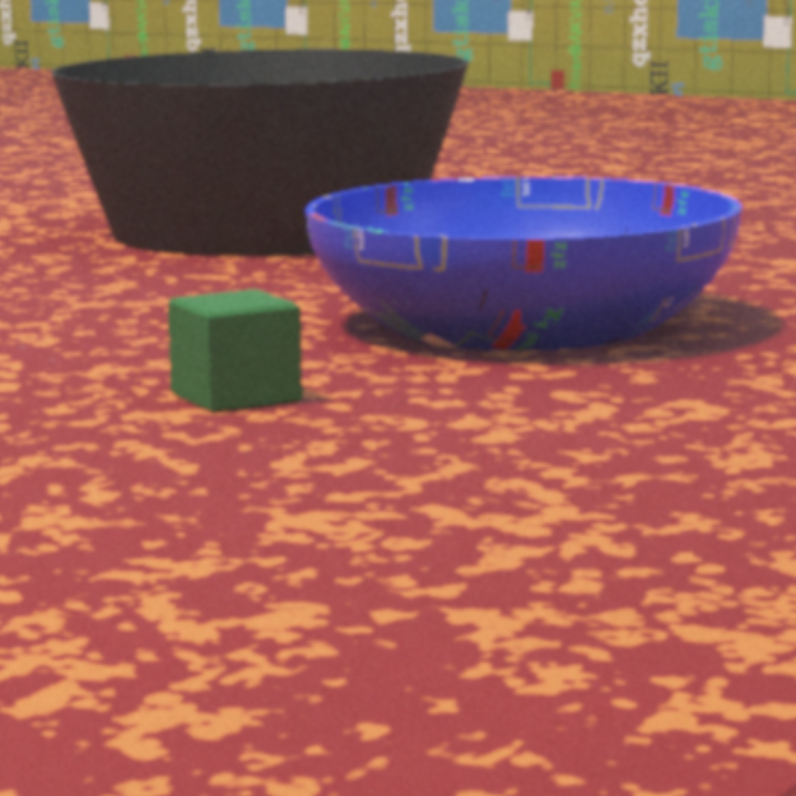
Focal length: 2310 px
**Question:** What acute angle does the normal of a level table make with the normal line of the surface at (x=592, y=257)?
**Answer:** approx. 82°

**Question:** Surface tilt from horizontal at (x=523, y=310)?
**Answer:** approx. 51°

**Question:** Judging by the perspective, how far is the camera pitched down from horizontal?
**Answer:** approx. 13°

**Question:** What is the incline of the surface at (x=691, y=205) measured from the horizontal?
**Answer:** approx. 83°

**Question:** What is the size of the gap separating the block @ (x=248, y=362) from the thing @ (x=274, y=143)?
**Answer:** approx. 6.8 inches

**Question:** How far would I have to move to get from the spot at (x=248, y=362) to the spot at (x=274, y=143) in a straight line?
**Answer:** approx. 8.0 inches

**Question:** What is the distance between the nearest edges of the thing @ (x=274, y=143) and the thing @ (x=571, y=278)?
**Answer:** approx. 2.5 inches

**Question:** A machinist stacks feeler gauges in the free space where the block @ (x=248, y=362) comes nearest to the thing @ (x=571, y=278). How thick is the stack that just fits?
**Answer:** approx. 1.6 inches

